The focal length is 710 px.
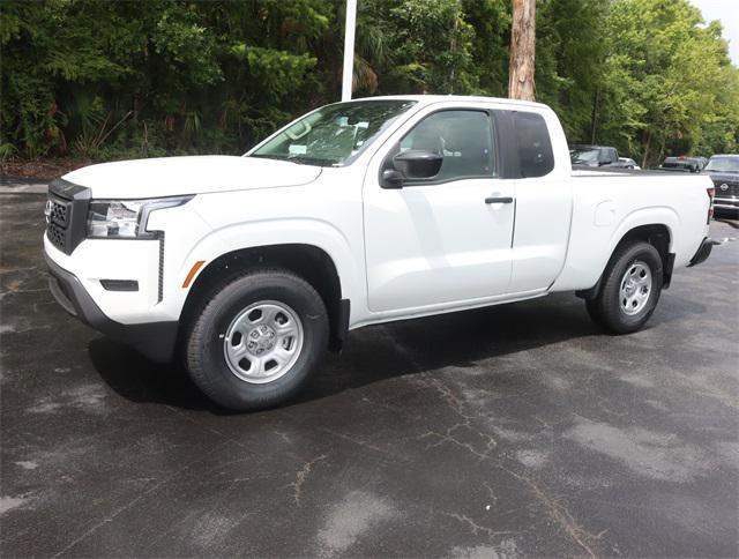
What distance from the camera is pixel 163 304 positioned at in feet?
12.7

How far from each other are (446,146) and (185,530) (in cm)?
316

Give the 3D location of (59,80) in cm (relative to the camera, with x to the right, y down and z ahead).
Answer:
(-756, -486, 1744)

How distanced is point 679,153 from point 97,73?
57312mm

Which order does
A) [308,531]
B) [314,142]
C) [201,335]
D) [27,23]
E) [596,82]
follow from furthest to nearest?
[596,82], [27,23], [314,142], [201,335], [308,531]

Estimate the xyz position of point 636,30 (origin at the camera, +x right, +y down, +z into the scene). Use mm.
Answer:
(18012, -16767, 48156)

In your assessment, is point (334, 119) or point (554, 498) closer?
point (554, 498)

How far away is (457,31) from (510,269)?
1865 centimetres

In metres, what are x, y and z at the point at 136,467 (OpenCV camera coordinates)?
(-1.17, 0.94, 3.58)

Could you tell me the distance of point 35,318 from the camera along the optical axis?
595 cm

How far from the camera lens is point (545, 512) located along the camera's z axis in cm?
335

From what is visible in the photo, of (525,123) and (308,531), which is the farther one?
(525,123)

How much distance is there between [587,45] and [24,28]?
80.7ft

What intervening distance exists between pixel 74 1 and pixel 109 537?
17.5m

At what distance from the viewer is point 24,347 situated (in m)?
5.25

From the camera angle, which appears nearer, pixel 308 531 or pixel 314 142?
pixel 308 531

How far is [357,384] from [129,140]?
51.4 ft

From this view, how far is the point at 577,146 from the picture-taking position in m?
22.5

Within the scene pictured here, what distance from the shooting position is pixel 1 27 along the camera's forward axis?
52.6ft

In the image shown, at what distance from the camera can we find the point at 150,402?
4391 millimetres

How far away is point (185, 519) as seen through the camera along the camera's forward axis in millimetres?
3137

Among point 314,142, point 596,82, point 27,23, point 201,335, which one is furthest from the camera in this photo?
point 596,82

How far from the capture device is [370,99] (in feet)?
17.9
